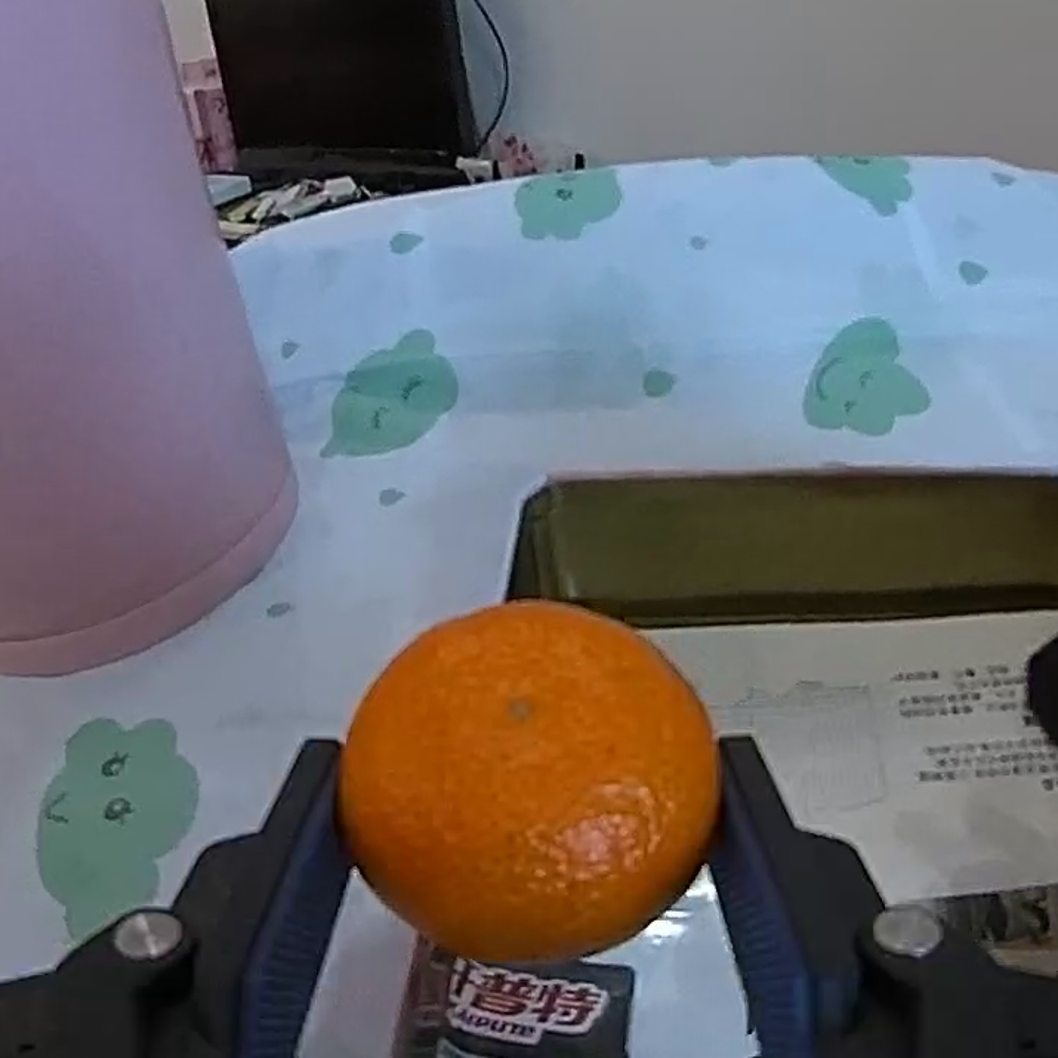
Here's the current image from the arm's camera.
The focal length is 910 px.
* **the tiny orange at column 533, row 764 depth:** 96 mm
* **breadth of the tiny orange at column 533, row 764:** 44 mm
